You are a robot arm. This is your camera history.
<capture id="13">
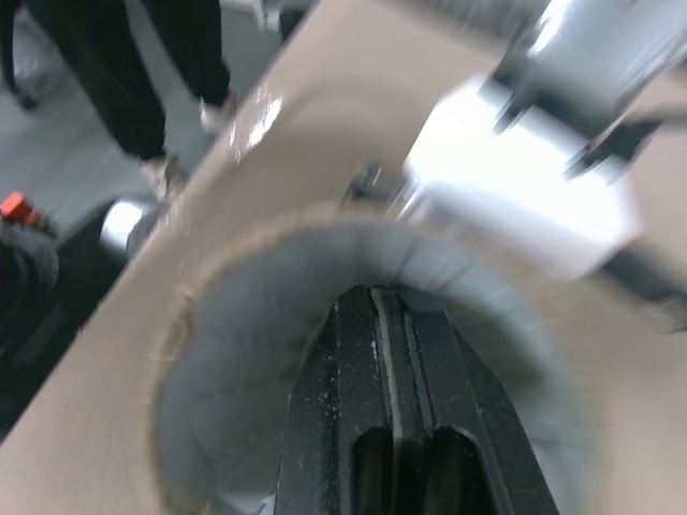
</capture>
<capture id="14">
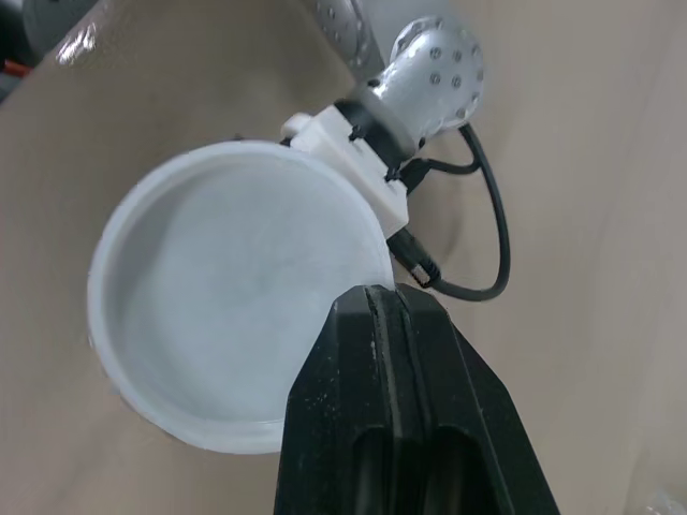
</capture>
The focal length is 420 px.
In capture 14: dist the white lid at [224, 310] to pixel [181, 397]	2.2 centimeters.
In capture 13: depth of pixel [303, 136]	25.9 centimeters.
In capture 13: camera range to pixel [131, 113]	92.0 centimeters.
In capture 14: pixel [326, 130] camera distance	16.4 centimeters.
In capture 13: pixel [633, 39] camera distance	10.9 centimeters.
